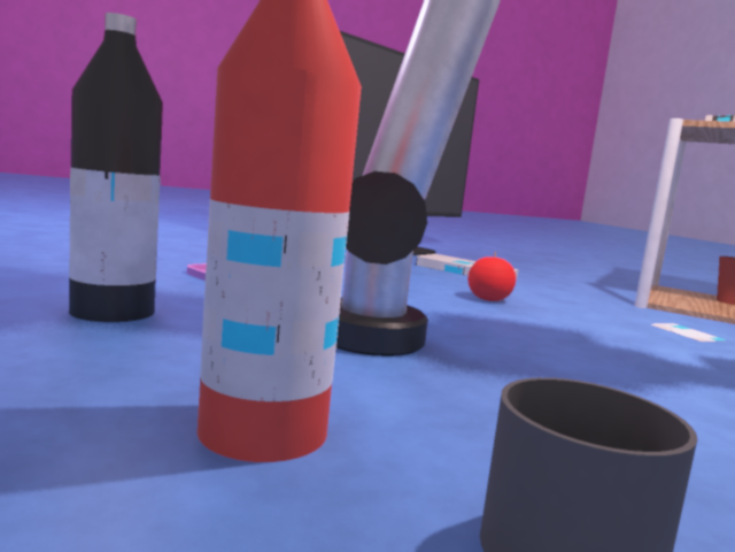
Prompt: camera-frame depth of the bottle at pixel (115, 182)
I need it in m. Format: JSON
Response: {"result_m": 0.578}

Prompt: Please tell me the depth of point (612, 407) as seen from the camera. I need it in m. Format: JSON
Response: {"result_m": 0.317}

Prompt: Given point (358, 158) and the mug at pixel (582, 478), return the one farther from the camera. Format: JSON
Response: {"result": "point (358, 158)"}

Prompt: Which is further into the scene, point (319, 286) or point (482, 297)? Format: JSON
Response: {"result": "point (482, 297)"}

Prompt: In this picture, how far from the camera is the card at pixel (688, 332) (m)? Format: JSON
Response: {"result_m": 0.843}

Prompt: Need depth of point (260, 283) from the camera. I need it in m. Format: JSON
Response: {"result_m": 0.334}

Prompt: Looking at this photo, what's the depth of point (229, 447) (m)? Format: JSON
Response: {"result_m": 0.354}

